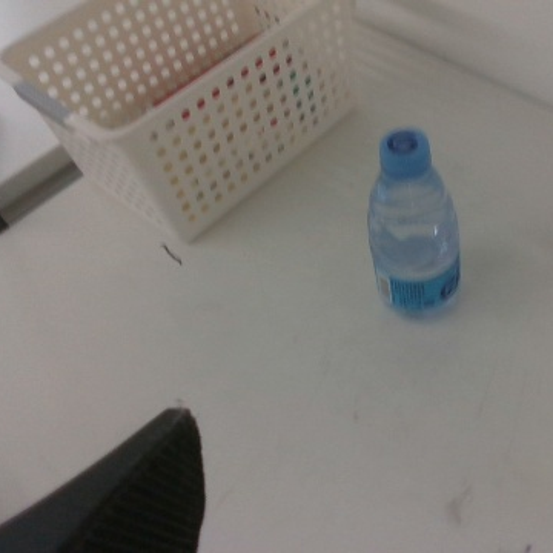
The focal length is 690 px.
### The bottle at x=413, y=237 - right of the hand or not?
Yes

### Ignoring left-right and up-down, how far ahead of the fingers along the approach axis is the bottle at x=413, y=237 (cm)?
34.3cm

